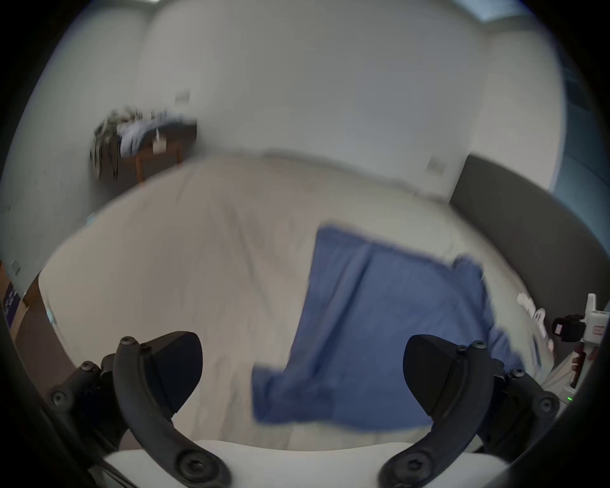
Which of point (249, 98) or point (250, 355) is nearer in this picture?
point (250, 355)

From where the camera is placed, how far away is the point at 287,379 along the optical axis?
21.4 centimetres

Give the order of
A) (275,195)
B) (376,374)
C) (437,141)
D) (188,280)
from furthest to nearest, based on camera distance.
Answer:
(437,141)
(275,195)
(188,280)
(376,374)

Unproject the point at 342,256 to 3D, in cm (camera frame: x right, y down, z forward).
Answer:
(9.2, 2.8, 44.9)

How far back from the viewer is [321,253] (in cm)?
44.5

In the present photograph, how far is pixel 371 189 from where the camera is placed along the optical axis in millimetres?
975

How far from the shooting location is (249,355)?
0.234m

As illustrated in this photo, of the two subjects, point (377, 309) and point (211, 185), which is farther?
point (211, 185)

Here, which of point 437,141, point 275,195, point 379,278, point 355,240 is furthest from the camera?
point 437,141

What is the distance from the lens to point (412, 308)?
34.2cm

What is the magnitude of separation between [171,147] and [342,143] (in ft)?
3.929

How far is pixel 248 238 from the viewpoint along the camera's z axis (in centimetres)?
44.5

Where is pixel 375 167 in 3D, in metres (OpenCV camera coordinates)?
(0.542, -0.599, 1.251)

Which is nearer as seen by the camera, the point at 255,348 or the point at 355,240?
the point at 255,348

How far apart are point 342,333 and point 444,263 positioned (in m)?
0.485

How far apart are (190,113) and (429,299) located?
1.934 metres

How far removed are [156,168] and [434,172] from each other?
208.8 centimetres

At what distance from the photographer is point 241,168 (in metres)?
0.895

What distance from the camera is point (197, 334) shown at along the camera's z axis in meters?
0.238

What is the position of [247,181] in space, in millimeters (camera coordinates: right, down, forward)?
(-257, -280, 746)

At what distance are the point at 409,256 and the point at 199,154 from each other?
1.729 metres

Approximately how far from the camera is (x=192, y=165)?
88.2cm

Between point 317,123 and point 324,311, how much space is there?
1279mm
